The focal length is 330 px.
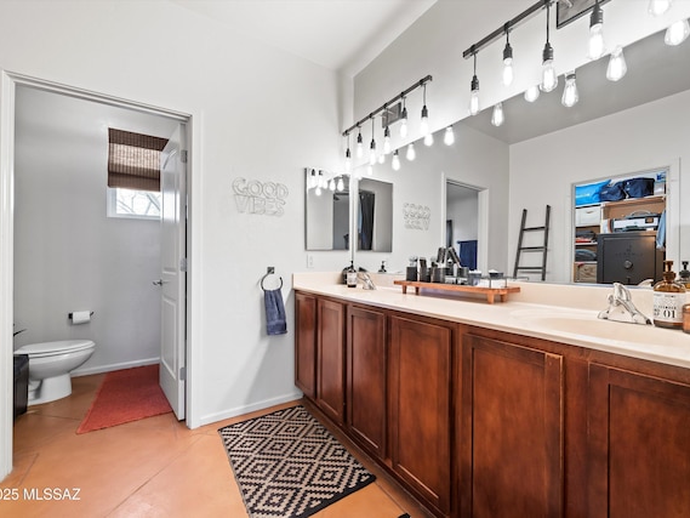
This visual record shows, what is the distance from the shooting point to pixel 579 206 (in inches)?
55.0

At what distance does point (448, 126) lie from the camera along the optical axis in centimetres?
197

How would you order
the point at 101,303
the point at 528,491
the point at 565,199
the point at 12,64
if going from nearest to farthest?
1. the point at 528,491
2. the point at 565,199
3. the point at 12,64
4. the point at 101,303

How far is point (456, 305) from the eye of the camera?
1.56 m

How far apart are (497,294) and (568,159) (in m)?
0.70

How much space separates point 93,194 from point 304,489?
10.3 ft

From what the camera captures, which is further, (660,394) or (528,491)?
(528,491)

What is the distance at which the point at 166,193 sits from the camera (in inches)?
104

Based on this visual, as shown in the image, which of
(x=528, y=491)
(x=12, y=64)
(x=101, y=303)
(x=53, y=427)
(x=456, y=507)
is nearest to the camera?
(x=528, y=491)

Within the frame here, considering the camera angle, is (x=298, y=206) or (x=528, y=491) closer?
(x=528, y=491)

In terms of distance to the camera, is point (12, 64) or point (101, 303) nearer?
point (12, 64)

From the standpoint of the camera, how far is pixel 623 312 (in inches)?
45.3

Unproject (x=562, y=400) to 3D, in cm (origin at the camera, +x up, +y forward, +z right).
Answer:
(-39, 87, 60)

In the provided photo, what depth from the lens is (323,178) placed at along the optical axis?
270 cm

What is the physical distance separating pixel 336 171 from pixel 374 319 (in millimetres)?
1598

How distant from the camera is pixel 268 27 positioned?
229cm

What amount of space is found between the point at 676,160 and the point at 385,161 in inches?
66.9

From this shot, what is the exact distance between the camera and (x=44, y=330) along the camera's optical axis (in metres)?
2.98

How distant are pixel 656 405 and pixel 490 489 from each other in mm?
595

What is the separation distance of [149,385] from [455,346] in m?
2.79

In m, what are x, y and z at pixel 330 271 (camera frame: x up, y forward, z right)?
(-0.10, 2.74, -0.11)

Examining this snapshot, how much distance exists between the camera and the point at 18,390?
227cm

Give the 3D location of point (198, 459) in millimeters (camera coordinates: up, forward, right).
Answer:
(-1105, 1857, -804)
